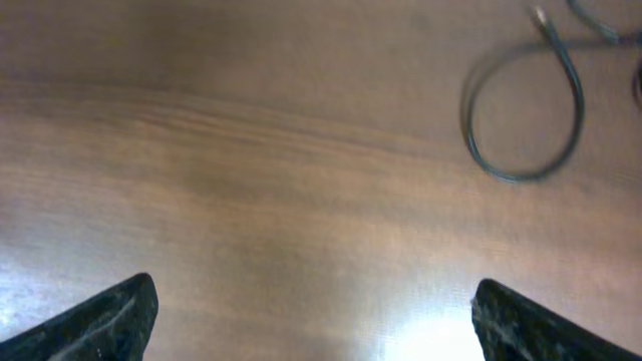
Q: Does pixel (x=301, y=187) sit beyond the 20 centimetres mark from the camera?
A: Yes.
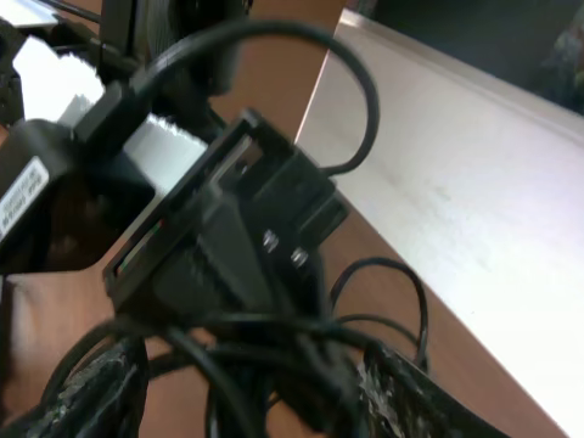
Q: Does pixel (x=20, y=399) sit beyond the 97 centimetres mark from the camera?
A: No.
